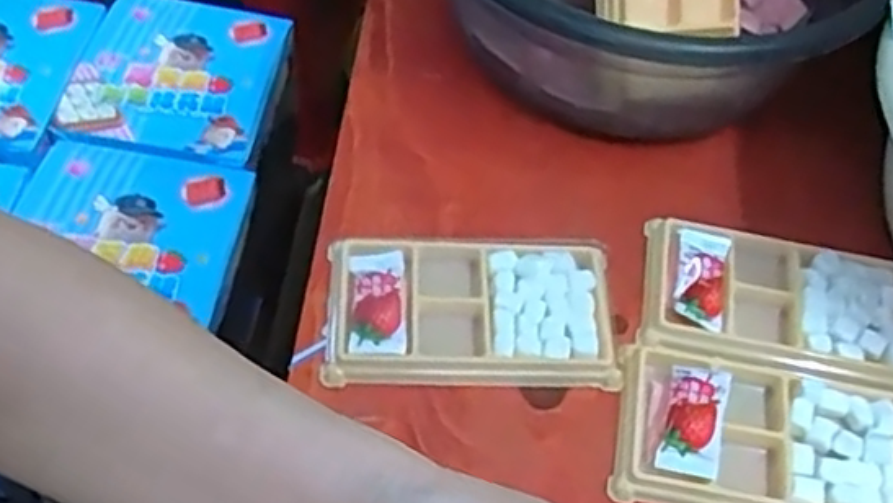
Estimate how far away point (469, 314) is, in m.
0.427
